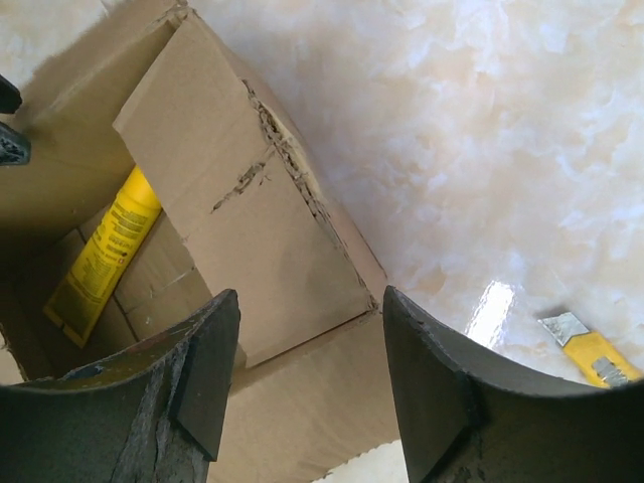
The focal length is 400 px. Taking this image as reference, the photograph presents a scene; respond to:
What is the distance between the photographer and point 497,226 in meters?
0.250

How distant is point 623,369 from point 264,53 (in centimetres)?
30.7

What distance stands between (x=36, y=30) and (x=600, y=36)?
1.328ft

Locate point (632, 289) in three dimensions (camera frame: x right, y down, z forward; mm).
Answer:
(188, 27, 236)

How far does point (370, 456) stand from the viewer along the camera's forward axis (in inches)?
10.63

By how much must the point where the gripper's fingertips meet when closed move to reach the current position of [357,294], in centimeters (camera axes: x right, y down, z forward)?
(1.9, 0.1, 1.8)

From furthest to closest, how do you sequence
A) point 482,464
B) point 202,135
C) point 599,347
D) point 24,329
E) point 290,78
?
point 24,329 > point 290,78 > point 599,347 > point 202,135 > point 482,464

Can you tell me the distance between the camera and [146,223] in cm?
27.4

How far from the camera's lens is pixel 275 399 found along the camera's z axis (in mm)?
180

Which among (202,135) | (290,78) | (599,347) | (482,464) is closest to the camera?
(482,464)

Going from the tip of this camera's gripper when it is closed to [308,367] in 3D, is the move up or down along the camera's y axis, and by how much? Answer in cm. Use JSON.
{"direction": "down", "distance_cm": 3.4}

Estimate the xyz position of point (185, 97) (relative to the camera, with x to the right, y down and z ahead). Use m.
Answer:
(-0.065, -0.071, 0.188)

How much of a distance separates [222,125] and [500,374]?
0.156 metres

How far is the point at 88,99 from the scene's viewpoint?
196 millimetres

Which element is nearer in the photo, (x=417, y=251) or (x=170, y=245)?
(x=417, y=251)

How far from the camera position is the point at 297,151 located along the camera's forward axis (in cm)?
17.4

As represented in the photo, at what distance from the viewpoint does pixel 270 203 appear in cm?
17.8

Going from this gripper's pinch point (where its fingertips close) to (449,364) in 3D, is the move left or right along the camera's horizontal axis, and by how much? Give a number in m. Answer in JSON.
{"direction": "right", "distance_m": 0.030}

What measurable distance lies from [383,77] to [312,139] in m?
0.062

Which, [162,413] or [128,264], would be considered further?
[128,264]

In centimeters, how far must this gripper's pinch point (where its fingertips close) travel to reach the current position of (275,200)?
5.1

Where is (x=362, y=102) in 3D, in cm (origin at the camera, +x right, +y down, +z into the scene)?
(2.7, -9.6, 26.4)

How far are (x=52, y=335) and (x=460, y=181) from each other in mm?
329

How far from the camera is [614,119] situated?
235 mm

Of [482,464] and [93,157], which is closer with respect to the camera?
[482,464]

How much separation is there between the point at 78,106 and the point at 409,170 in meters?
0.192

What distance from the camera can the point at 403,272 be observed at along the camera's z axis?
26.2cm
